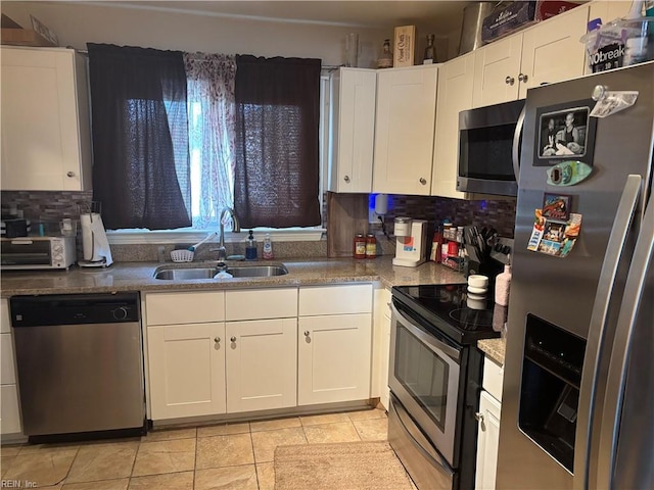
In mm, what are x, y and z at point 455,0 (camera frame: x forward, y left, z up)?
(2645, -709, 1354)

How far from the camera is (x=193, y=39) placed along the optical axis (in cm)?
299

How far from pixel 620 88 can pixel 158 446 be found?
263 cm

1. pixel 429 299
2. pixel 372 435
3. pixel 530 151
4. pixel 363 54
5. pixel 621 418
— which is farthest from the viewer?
pixel 363 54

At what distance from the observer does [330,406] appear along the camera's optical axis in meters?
2.96

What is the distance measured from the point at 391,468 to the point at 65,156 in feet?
8.05

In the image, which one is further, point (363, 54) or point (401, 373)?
point (363, 54)

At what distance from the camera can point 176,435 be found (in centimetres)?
271

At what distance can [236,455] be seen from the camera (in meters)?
2.53

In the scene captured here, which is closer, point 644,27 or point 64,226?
point 644,27

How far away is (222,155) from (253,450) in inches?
70.6

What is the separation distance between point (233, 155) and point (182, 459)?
181 centimetres

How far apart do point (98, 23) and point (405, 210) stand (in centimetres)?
228

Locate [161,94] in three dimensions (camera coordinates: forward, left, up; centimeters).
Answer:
(290, 100, 91)

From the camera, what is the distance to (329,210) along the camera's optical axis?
3303 mm

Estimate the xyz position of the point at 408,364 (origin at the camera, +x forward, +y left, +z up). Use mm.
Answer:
(2363, -402, -594)

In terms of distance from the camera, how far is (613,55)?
120 cm

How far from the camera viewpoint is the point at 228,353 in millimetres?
2707

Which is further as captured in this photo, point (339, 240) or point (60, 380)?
point (339, 240)

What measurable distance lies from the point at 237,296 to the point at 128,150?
3.76ft

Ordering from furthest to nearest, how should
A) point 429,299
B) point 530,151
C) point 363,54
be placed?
point 363,54, point 429,299, point 530,151

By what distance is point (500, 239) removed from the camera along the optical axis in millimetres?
2467

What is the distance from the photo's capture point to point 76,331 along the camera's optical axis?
2.48 meters
